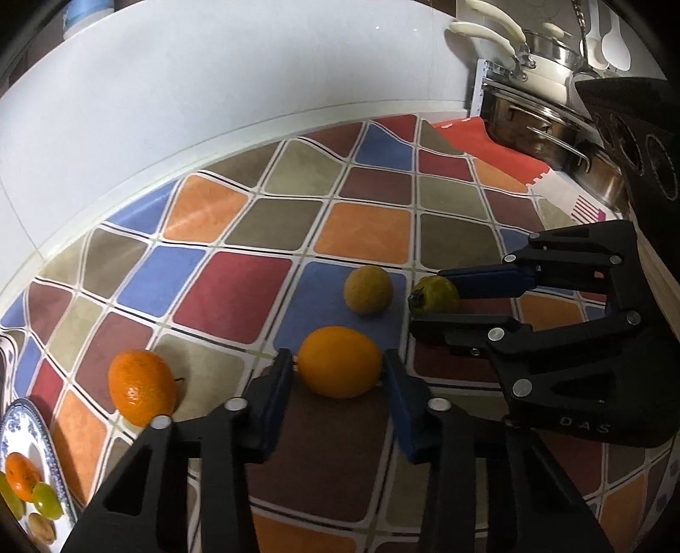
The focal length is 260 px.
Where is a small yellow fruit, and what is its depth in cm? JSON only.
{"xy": [366, 292], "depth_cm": 13.3}
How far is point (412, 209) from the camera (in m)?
0.214
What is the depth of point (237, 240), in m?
0.196
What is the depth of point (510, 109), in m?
0.300
